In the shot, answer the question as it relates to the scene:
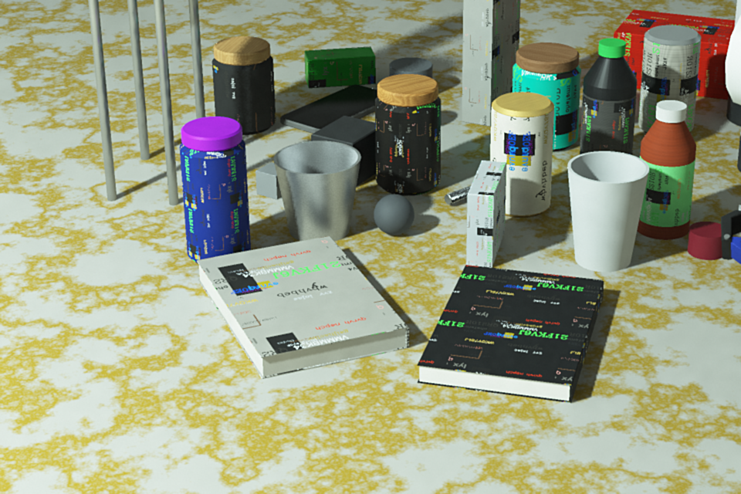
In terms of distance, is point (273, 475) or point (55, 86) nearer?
point (273, 475)

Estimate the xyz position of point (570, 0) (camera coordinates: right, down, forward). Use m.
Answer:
(0.303, -0.374, 2.365)

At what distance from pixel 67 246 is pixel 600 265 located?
55.1 cm

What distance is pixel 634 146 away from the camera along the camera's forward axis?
6.067ft

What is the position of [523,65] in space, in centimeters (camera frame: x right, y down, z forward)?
(17.7, -20.9, 180.2)

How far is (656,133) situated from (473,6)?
0.36 m

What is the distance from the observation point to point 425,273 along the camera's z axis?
156.1 centimetres

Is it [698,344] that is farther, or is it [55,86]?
[55,86]

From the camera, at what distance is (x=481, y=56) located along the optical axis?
187.7 cm

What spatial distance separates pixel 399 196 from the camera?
1.63m

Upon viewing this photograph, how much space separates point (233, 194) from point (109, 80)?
1.957 ft

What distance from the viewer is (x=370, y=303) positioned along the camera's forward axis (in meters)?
1.46

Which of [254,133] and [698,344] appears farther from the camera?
[254,133]

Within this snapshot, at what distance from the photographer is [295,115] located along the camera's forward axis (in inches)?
76.02

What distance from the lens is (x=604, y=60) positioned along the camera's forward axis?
5.716 feet

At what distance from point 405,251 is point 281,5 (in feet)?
2.82

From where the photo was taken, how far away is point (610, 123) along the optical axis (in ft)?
5.76
